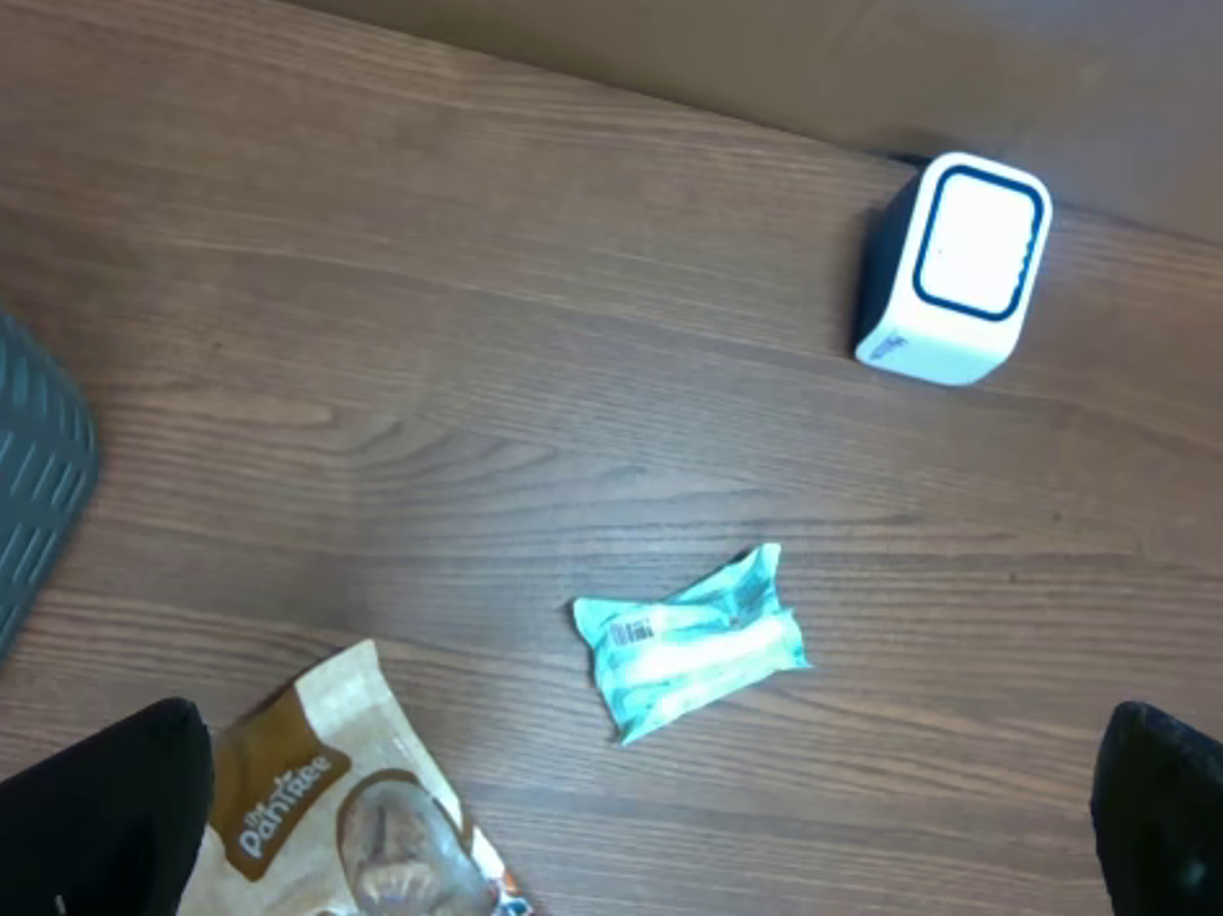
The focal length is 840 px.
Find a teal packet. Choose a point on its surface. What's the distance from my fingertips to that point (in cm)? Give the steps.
Where the fingertips would meet: pixel (635, 751), depth ≈ 9.5 cm
Teal packet: pixel (683, 648), depth ≈ 48.9 cm
Forward = object depth − fingertip depth = 48.9 − 9.5 = 39.4 cm
Right of the fingertips ≈ 2.4 cm
Down from the fingertips ≈ 7.9 cm
Straight-line distance = √(forward² + right² + down²) = √(39.4² + 2.4² + 7.9²) = 40.3 cm
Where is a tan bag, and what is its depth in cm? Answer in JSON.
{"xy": [345, 837], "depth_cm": 40.5}
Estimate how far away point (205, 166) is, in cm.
49.8
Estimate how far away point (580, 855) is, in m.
0.466
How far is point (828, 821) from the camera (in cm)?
49.9
